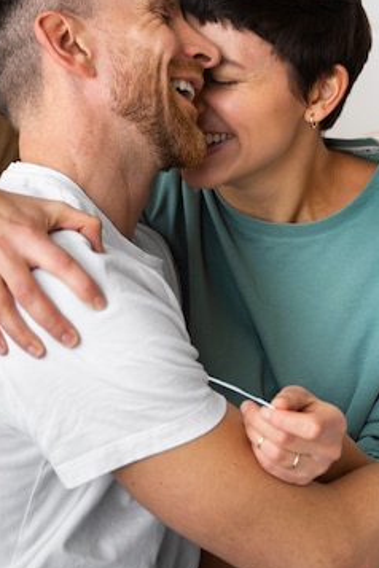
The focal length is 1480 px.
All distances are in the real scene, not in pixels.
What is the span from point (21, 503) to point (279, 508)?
0.74ft

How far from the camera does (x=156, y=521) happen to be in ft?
4.45

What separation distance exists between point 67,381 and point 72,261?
101 millimetres

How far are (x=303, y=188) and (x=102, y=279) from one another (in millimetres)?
465

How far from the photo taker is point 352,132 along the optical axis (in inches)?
162

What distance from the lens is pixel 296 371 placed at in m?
1.64

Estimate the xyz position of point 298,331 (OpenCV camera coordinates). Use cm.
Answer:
(12, 5, 164)

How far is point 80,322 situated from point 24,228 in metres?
0.10

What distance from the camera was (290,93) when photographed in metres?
1.59

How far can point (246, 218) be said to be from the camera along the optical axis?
1.65 m

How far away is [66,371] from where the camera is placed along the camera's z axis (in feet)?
3.95

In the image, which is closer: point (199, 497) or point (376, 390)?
point (199, 497)

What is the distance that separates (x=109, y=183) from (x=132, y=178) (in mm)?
36

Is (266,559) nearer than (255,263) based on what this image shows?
Yes

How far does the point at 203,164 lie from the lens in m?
1.57

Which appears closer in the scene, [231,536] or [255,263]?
[231,536]

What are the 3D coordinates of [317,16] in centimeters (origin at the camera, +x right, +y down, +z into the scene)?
(14, -28, 156)

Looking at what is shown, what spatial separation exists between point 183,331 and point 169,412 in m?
0.11

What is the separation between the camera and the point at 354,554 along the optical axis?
130 cm

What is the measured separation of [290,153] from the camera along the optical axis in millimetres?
1638

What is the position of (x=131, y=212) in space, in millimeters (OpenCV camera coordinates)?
(-57, -70, 1442)
